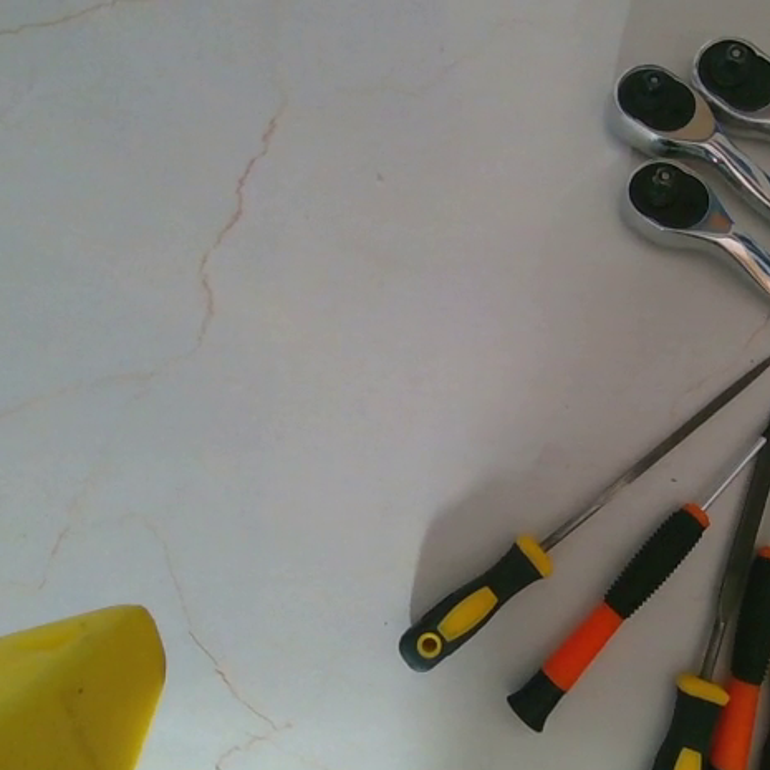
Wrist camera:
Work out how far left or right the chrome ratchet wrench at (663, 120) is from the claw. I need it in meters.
right 0.065

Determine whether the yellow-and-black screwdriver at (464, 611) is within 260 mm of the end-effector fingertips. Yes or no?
Yes

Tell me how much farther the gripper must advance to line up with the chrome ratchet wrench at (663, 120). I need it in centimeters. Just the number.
18.4

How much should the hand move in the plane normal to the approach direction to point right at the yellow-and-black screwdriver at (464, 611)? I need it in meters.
left 0.006 and down 0.091

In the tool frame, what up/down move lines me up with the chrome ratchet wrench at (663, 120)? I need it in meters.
up 0.061

